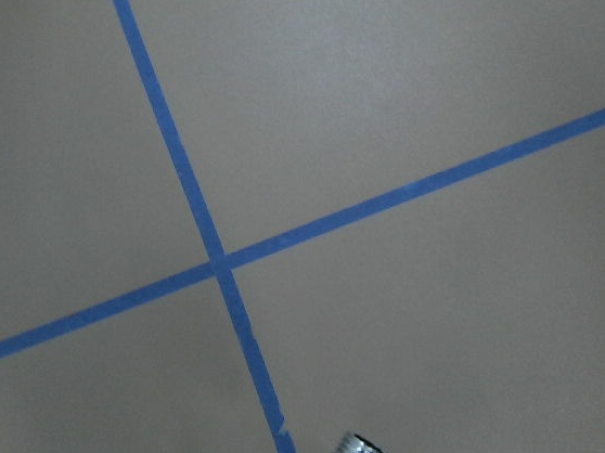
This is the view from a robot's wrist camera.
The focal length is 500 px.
Question: Depth of pixel x=141, y=245 from the viewer? Round it. Answer in a sentence.
Answer: The z-distance from the camera to pixel x=141, y=245 is 31 centimeters.

Question: How far from the camera would you say pixel x=49, y=111 is? Round it. Answer in a sentence.
Answer: Pixel x=49, y=111 appears at a camera distance of 33 centimeters.

Question: Pixel x=587, y=120 is how far from the camera? Round it. Answer in a sentence.
Answer: Relative to the camera, pixel x=587, y=120 sits at a depth of 32 centimeters.

Question: Taking depth into account, what's the distance between pixel x=447, y=308 and pixel x=587, y=120? Round it. Answer in a sentence.
Answer: A string stretched from pixel x=447, y=308 to pixel x=587, y=120 would measure 15 centimeters.

Question: Pixel x=336, y=332 from pixel x=377, y=28, distance? Round it. Answer in a sentence.
Answer: The distance from pixel x=336, y=332 to pixel x=377, y=28 is 20 centimeters.

Question: What's the length of the vector from pixel x=49, y=111 to pixel x=141, y=245? Round it. Answer in a sentence.
Answer: The segment joining pixel x=49, y=111 and pixel x=141, y=245 has a length of 11 centimeters.

